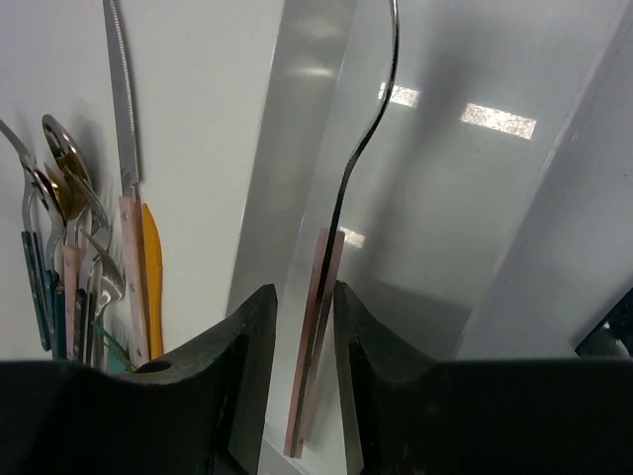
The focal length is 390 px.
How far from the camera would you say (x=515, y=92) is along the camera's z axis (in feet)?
0.359

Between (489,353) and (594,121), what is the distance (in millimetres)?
75

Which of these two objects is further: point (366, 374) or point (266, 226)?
point (266, 226)

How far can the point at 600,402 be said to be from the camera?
0.103 ft

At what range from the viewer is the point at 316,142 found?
154 mm

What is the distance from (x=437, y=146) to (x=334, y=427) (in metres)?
0.128

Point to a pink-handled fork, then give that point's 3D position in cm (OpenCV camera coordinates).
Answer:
[341, 199], at (0.9, -1.5, 14.7)

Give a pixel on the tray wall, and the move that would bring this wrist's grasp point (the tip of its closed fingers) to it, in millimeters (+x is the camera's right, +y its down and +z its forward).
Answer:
(297,148), offset (-4, -57, 11)

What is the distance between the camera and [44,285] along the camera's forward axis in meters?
0.342

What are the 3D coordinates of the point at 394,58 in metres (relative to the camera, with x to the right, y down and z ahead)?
(0.024, -0.058, 0.125)

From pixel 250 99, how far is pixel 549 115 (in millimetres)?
116

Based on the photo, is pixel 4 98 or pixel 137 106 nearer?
pixel 137 106

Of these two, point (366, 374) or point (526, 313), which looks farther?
point (526, 313)

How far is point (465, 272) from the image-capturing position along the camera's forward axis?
0.418ft

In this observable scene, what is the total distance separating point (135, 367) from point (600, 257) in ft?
0.910

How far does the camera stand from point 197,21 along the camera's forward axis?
0.180 m

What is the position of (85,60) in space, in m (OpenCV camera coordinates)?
(-0.147, -0.113, 0.243)

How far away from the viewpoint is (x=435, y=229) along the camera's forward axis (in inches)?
5.15

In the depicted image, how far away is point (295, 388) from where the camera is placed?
164 millimetres
